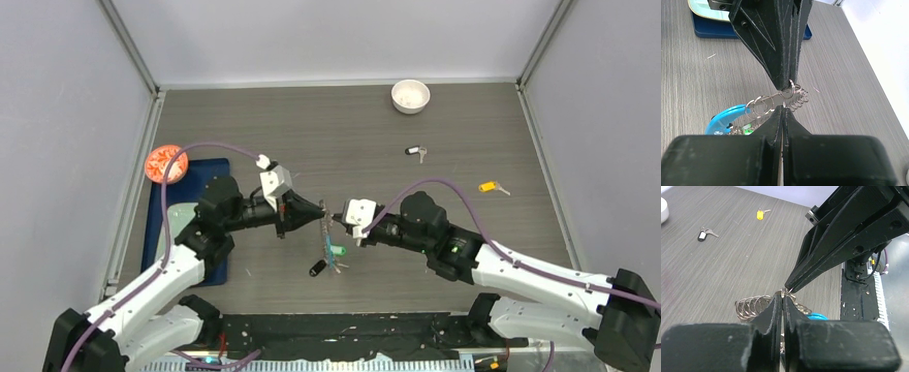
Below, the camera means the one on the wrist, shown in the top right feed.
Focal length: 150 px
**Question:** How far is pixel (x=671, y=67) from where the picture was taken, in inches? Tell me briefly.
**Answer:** From where the picture was taken, pixel (x=671, y=67) is about 12.3 in away.

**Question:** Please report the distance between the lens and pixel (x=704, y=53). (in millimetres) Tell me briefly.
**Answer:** Pixel (x=704, y=53) lies at roughly 354 mm from the camera.

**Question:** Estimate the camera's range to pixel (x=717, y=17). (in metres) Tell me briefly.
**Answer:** Measured from the camera, pixel (x=717, y=17) is 0.381 m away.

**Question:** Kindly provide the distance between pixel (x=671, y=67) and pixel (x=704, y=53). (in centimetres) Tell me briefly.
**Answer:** The distance separating pixel (x=671, y=67) and pixel (x=704, y=53) is roughly 7.4 cm.

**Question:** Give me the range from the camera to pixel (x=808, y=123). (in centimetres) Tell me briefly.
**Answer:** Pixel (x=808, y=123) has a depth from the camera of 39.0 cm.

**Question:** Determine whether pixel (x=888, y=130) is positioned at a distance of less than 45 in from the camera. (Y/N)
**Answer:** Y.

